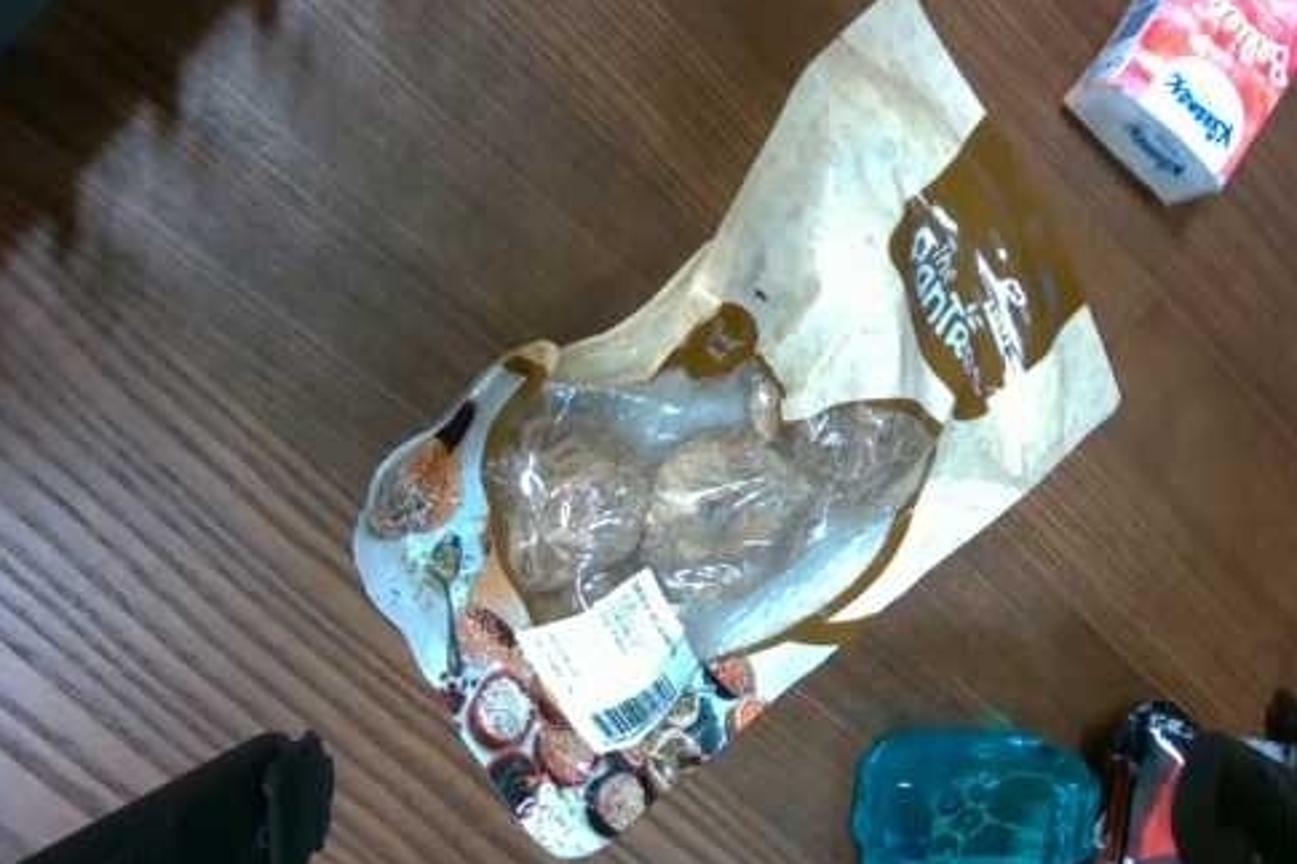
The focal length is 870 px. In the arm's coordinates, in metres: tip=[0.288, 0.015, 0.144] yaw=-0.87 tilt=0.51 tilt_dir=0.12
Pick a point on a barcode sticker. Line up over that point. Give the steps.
Barcode sticker: at (624, 670)
Going straight down, the gripper lands at: (592, 594)
Offset right in the picture ≈ 0.010 m
Offset up in the picture ≈ -0.021 m
Picture right, in the arm's axes = (cos(yaw), sin(yaw)) = (cos(-0.87), sin(-0.87)) = (0.645, -0.764)
Picture up, in the arm's axes = (-sin(yaw), cos(yaw)) = (0.764, 0.645)
Move = offset right * picture right + offset up * picture up = 0.010 * (0.645, -0.764) + (-0.021) * (0.764, 0.645) = (-0.010, -0.021) m
Goal = tip + move = (0.288, 0.015) + (-0.010, -0.021) = (0.278, -0.006) m
Length of the move = sqrt((-0.010)^2 + (-0.021)^2) = 0.023 m
Lined up before moving (within 0.02 m)? 0.023 >= 0.02, so no
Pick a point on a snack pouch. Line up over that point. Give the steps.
Snack pouch: at (720, 501)
Going straight down, the gripper lands at: (592, 594)
Offset right in the picture ≈ 0.031 m
Offset up in the picture ≈ 0.023 m
Picture right, in the arm's axes = (cos(yaw), sin(yaw)) = (cos(-0.87), sin(-0.87)) = (0.645, -0.764)
Picture up, in the arm's axes = (-sin(yaw), cos(yaw)) = (0.764, 0.645)
Move = offset right * picture right + offset up * picture up = 0.031 * (0.645, -0.764) + 0.023 * (0.764, 0.645) = (0.038, -0.009) m
Goal = tip + move = (0.288, 0.015) + (0.038, -0.009) = (0.326, 0.006) m
Length of the move = sqrt(0.038^2 + (-0.009)^2) = 0.039 m
Lined up before moving (within 0.02 m)? 0.039 >= 0.02, so no
